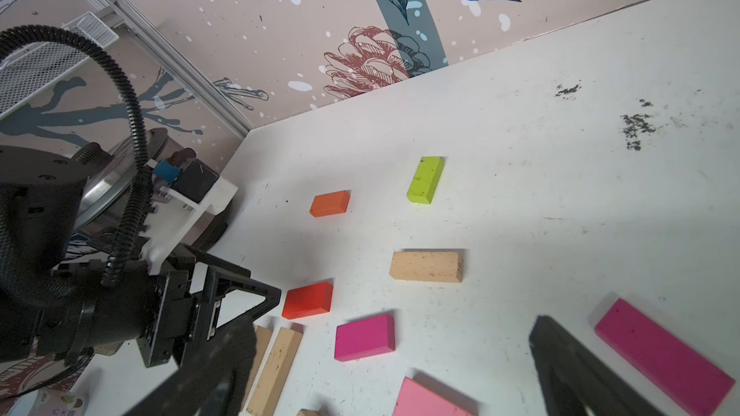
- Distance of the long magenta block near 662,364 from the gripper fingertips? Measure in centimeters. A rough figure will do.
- 20 cm.
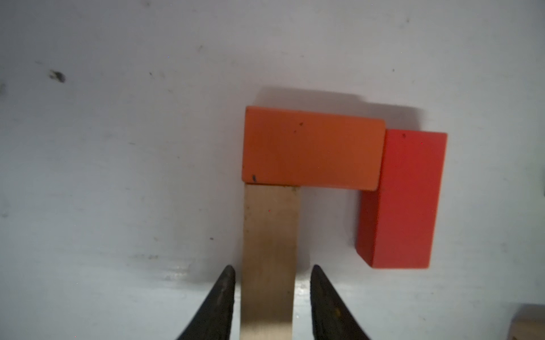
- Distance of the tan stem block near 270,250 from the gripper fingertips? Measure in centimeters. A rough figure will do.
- 2 cm.
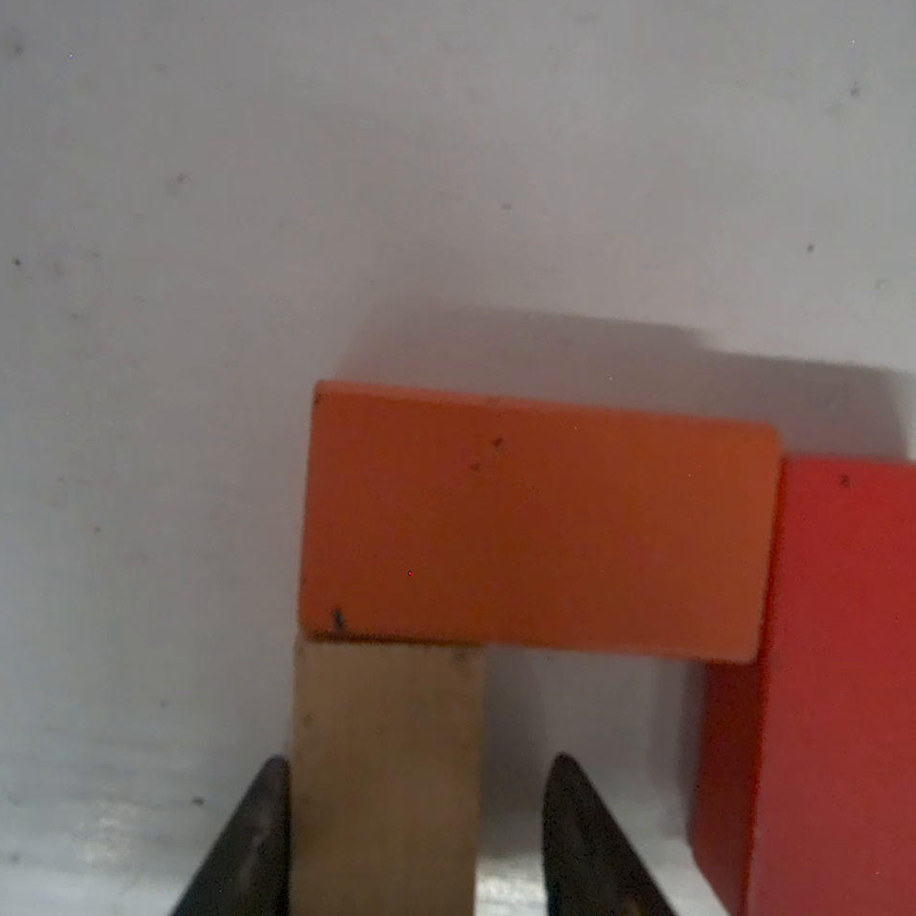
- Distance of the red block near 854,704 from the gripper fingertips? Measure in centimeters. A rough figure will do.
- 6 cm.
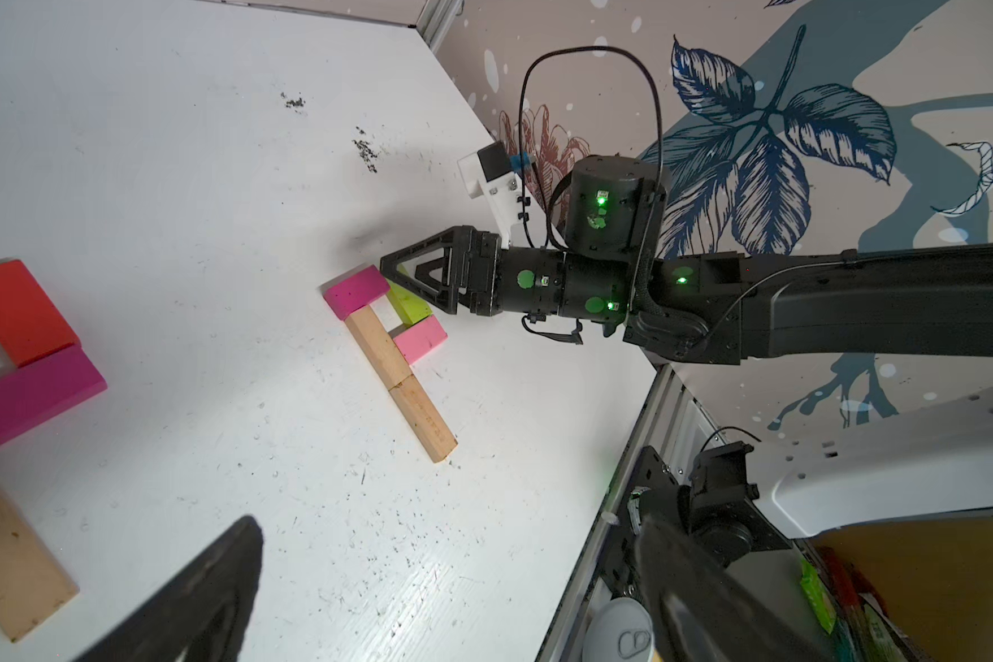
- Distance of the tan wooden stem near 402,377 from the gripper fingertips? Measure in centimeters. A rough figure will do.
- 26 cm.
